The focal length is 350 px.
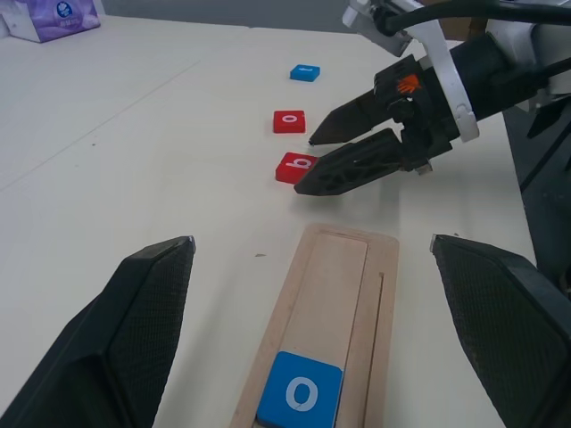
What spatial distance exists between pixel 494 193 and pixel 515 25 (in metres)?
0.118

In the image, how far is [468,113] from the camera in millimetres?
191

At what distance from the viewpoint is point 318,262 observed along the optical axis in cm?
21.2

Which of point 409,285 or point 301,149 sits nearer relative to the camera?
point 409,285

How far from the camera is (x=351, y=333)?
17.6 cm

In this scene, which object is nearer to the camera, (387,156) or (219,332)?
(219,332)

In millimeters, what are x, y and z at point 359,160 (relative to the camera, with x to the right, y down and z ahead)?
(45, -37, 217)

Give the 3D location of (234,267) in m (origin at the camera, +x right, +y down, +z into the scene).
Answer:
(-0.031, 0.029, 0.213)

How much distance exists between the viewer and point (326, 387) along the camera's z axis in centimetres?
14.9

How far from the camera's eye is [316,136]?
0.305 meters

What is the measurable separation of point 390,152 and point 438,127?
1.23 inches

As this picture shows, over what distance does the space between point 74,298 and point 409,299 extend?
18.8 centimetres

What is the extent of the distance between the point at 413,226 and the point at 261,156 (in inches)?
5.52

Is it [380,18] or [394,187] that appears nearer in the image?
[380,18]

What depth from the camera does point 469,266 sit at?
84mm

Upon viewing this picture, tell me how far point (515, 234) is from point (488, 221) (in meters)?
0.018

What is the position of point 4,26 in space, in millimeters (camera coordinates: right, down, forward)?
(-494, -342, 609)

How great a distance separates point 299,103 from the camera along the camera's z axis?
387 mm

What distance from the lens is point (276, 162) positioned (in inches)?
11.73

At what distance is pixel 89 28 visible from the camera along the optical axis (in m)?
0.651

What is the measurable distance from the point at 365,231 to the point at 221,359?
0.391 feet

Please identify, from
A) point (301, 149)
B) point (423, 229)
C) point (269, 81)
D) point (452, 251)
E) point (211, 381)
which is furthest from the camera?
point (269, 81)

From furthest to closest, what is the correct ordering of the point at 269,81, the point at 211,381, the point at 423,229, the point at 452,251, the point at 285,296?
the point at 269,81, the point at 423,229, the point at 285,296, the point at 211,381, the point at 452,251
